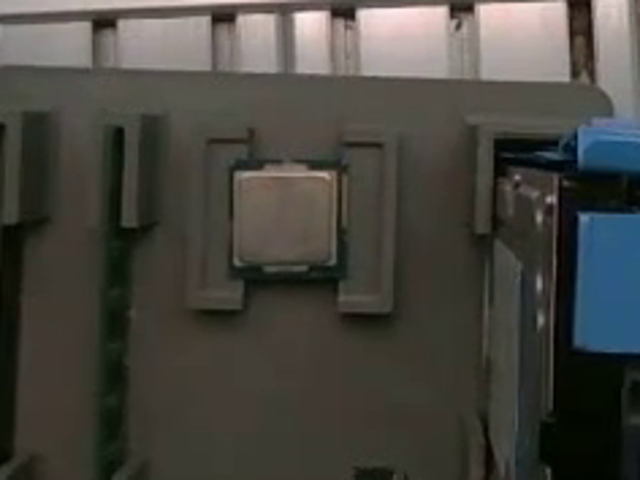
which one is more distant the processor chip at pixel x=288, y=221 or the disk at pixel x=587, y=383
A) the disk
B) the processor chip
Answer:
B
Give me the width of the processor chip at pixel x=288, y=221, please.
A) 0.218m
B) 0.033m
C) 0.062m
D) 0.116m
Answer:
B
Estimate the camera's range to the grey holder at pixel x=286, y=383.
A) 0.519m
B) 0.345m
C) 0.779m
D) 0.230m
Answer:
B
